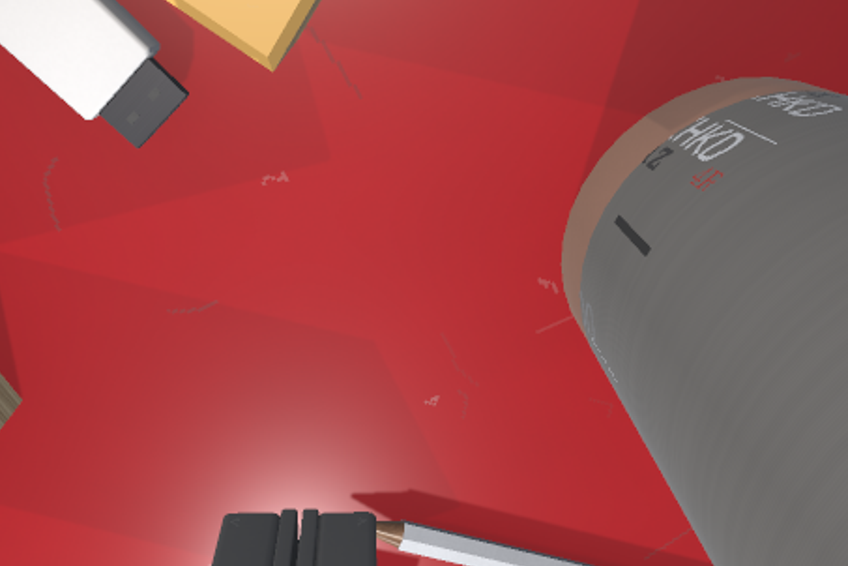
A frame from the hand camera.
Measured along the approach axis, the fingertips are short of the plug by 4.9 centimetres.
In the gripper's frame, the plug sits relative to its pointing line, up or down, at 6.9 centimetres up.
To be in line with the plug, the fingertips should slide 3.9 centimetres left.
